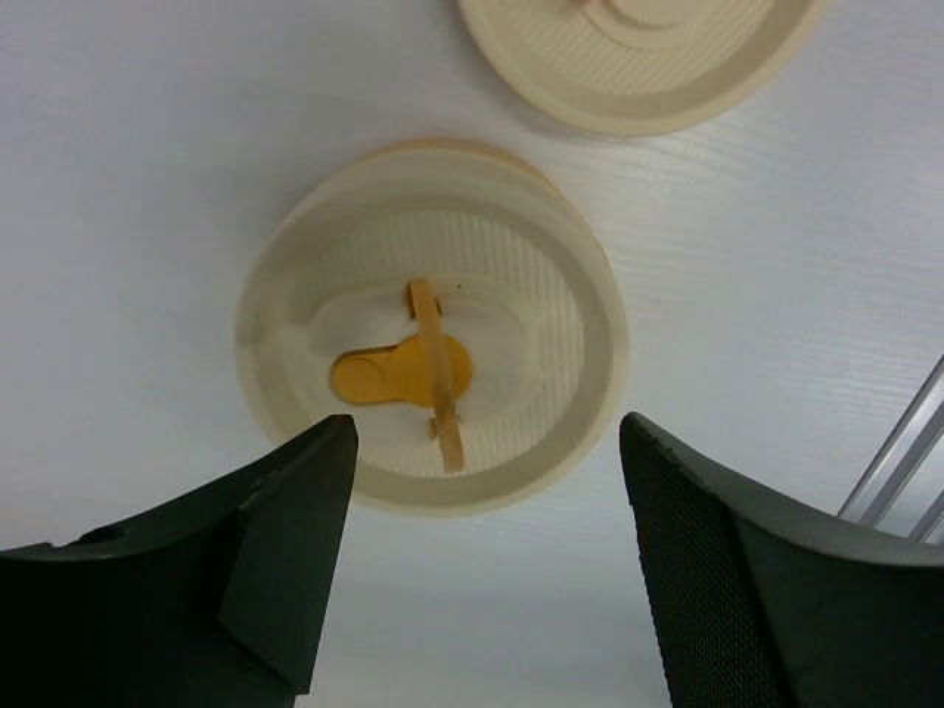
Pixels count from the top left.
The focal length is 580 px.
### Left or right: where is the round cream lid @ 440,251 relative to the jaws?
Left.

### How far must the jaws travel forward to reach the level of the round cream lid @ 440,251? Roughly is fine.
0.04 m.

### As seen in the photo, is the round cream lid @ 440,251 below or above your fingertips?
Above.

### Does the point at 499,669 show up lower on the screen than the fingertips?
Yes.

